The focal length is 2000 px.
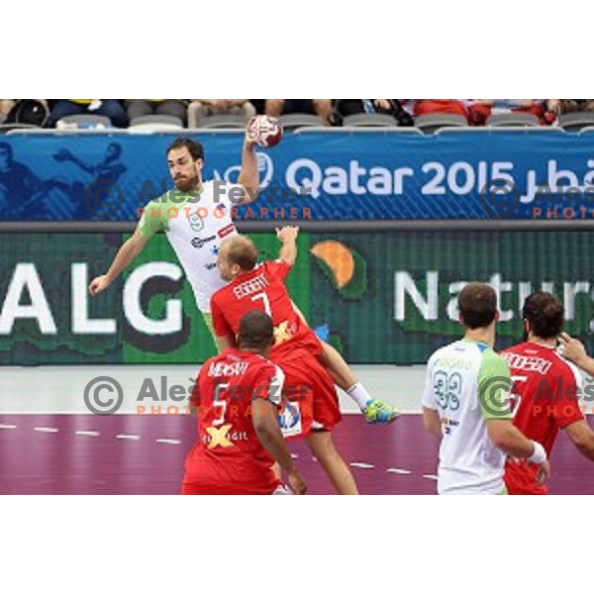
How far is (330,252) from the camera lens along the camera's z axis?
1873 cm

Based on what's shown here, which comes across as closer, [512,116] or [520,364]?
[520,364]

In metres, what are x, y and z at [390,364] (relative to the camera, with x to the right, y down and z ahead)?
(0.87, 0.63, 18.73)

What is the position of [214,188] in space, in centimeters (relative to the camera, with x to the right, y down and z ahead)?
(-59, -77, 1423)

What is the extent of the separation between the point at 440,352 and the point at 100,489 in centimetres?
368

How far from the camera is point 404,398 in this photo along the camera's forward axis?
17625 millimetres

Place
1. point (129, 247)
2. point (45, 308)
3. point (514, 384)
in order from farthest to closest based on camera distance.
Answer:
point (45, 308), point (129, 247), point (514, 384)

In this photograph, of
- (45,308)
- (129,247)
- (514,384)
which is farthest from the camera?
(45,308)

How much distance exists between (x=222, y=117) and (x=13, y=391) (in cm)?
459

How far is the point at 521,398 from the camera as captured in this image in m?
10.8

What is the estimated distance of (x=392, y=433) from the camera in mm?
16156

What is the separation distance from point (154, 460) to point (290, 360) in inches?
96.4

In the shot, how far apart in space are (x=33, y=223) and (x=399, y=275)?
137 inches

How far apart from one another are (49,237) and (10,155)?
929 mm

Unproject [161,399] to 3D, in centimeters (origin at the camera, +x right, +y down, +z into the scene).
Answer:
(-120, 91, 1780)

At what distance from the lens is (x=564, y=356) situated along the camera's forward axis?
37.2 feet

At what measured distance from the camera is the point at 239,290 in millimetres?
12641

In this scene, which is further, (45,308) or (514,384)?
(45,308)

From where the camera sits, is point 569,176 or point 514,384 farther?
point 569,176

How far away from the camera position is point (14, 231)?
18828 millimetres

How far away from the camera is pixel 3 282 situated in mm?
18594

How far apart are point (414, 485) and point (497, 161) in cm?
633

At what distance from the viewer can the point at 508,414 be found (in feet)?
33.3
